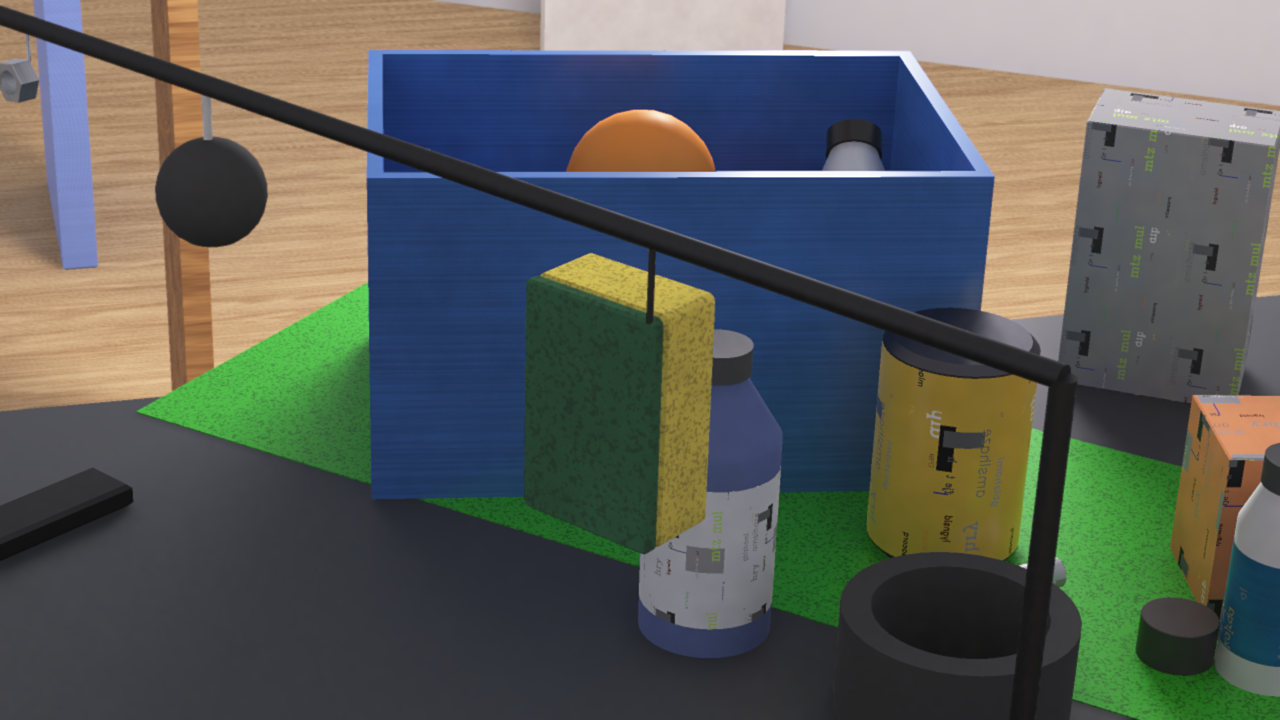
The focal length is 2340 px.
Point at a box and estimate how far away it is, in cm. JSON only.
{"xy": [1168, 244], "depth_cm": 126.6}
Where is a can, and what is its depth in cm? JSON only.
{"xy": [950, 444], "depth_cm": 108.2}
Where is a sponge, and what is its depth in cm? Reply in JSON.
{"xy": [617, 401], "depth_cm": 79.2}
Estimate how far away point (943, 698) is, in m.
0.950
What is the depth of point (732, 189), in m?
1.113
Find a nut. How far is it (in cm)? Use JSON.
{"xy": [18, 80], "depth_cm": 94.9}
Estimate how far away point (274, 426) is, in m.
1.233
